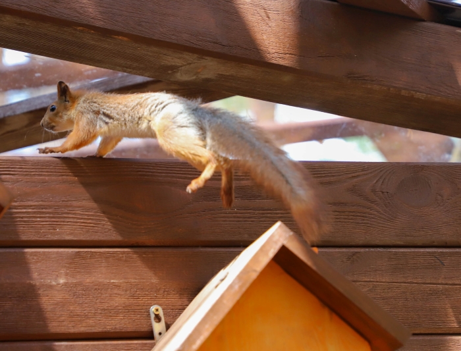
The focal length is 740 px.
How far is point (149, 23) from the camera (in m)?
0.918
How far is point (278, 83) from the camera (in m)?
0.990
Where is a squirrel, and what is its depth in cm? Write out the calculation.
Location: (186, 142)
Edge pixels: (58, 99), (313, 188)
Size in the image = sqrt((313 - 58)^2 + (188 - 99)^2) = 270 px
Physical size: about 36.1 cm
Depth = focal length * physical size / size in the image = 740 * 36.1 / 270 = 98.9 cm
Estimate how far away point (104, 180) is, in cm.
99.3
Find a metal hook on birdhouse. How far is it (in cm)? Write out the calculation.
Location: (157, 322)
Edge pixels: (155, 305), (159, 339)
Size in the image = sqrt((159 - 155)^2 + (339 - 305)^2) = 34 px
Physical size: about 4.5 cm
Depth = focal length * physical size / size in the image = 740 * 4.5 / 34 = 97.9 cm
